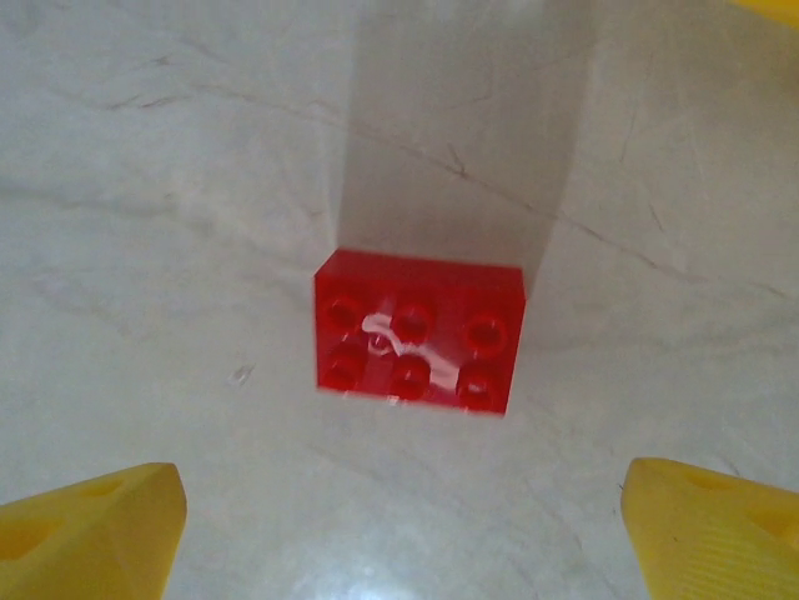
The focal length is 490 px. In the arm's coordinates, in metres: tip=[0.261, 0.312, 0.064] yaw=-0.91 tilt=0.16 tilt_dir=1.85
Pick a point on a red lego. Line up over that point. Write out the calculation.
Red lego: pixel (418, 329)
Where the gripper would land: (417, 407)
Error right in the image ≈ 0.001 m
Error up in the image ≈ 0.021 m
Image right, in the arm's axes = (cos(yaw), sin(yaw)) = (cos(-0.91), sin(-0.91)) = (0.614, -0.790)
Image up, in the arm's axes = (-sin(yaw), cos(yaw)) = (0.790, 0.614)
Move = error right * image right + error up * image up = 0.001 * (0.614, -0.790) + 0.021 * (0.790, 0.614) = (0.017, 0.012) m
Goal = tip + move = (0.261, 0.312) + (0.017, 0.012) = (0.278, 0.324) m
Distance to move = sqrt(0.017^2 + 0.012^2) = 0.021 m
Lined up before moving (within 0.02 m)? 0.021 >= 0.02, so no
